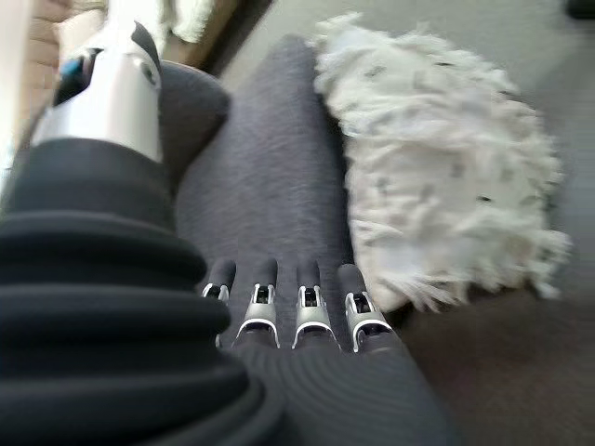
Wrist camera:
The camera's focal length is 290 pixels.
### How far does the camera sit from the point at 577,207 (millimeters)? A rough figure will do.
481

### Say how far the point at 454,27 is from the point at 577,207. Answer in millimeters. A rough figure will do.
444

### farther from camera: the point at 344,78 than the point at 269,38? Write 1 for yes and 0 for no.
0

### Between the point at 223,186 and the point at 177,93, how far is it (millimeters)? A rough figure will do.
208

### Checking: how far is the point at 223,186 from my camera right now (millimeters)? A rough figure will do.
586

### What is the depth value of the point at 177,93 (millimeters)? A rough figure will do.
593

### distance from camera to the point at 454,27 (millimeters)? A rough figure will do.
657

